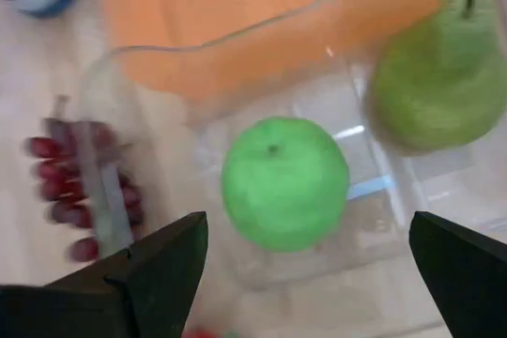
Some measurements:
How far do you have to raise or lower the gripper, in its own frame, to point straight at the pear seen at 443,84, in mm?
up: 41 millimetres

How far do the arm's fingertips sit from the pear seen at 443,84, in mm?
124 millimetres

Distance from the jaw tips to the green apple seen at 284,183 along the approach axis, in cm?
5.3 centimetres

